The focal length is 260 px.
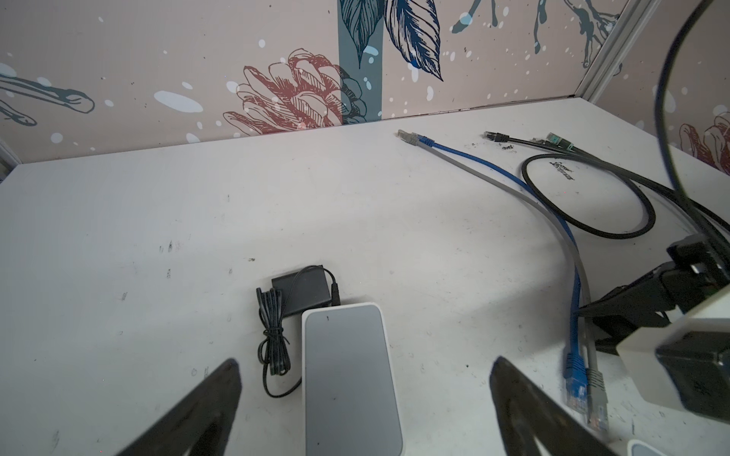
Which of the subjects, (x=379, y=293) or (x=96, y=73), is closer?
(x=379, y=293)

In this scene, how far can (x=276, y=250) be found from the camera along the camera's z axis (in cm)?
30.0

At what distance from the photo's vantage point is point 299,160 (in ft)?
1.362

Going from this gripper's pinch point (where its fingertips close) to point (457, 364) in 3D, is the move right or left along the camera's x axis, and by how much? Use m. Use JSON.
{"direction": "right", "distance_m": 0.084}

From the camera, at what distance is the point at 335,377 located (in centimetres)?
19.4

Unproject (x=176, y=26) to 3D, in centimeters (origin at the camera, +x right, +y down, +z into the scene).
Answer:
(-27.2, -26.6, 37.2)

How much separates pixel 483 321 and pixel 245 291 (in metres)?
0.243

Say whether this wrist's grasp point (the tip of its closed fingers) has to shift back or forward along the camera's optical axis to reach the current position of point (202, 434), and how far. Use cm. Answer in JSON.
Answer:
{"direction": "back", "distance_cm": 1.8}

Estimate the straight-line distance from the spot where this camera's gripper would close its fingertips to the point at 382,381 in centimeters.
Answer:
11.9

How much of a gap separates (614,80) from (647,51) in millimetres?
71

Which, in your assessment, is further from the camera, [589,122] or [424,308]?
[589,122]

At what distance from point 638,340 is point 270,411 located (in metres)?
0.250

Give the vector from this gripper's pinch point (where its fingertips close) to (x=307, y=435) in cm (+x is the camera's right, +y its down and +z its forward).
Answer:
(-3.7, 8.4, 7.9)

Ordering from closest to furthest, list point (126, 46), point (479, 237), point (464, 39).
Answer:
point (479, 237) → point (126, 46) → point (464, 39)

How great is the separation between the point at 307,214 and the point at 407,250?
13.7cm

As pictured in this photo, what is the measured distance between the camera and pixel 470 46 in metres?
0.528

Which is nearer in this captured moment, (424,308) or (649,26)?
(424,308)

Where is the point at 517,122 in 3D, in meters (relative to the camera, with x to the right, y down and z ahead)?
(0.322, -0.195, 0.536)

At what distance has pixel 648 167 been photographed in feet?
1.472

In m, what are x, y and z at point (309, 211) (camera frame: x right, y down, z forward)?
(-0.072, -0.014, 0.343)

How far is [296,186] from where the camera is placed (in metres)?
0.376

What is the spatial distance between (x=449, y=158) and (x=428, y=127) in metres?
0.105

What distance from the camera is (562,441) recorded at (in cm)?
6.2

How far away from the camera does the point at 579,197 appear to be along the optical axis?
0.388m

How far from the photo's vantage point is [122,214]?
32.5 cm

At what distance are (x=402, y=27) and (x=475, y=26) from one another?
158mm

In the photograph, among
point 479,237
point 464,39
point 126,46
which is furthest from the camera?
point 464,39
